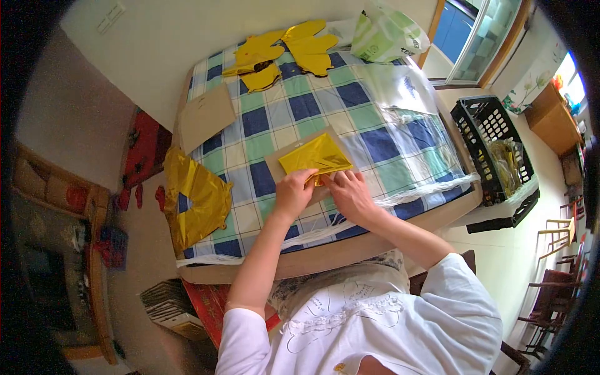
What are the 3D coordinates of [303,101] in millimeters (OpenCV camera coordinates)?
(-4, -243, 513)

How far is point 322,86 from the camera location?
520 mm

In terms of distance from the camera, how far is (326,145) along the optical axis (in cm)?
46.1

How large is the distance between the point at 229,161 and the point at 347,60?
507 mm

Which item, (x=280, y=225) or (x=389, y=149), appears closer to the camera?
(x=280, y=225)

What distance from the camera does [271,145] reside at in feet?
1.60

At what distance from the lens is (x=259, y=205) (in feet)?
1.47

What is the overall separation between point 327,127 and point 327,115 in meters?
0.04

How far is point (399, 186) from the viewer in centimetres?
41.8

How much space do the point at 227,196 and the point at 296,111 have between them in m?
0.29

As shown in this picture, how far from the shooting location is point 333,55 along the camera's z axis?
0.56 m

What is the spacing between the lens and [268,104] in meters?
0.52

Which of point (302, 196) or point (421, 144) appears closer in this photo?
point (302, 196)

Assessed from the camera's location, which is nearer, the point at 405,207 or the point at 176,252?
the point at 405,207

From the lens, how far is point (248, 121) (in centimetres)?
51.5

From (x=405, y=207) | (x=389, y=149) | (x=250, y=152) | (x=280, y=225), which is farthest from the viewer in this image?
(x=250, y=152)

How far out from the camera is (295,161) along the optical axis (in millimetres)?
463

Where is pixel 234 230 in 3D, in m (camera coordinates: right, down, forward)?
(-0.171, 0.108, 0.436)

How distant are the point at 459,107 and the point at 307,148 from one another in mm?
540

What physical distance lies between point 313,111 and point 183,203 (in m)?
0.45

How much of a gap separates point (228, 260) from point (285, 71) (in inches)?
23.23

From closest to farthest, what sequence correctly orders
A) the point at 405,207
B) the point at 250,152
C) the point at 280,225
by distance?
the point at 280,225
the point at 405,207
the point at 250,152

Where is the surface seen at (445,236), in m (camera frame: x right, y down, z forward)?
(0.973, 0.349, 1.035)
